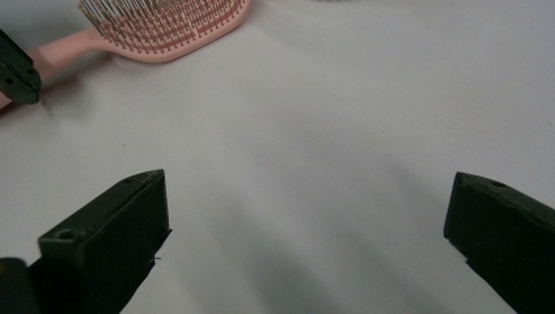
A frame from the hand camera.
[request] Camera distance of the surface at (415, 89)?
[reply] Its depth is about 6.8 inches.
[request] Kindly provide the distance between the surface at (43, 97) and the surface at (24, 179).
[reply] Just about 2.7 inches.
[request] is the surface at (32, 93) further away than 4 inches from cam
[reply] yes
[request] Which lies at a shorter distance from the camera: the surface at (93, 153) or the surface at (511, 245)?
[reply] The surface at (511, 245), I think.
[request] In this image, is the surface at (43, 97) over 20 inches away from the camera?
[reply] no
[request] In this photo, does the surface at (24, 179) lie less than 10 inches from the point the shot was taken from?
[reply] yes
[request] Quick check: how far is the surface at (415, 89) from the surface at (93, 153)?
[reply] Roughly 7.9 inches.
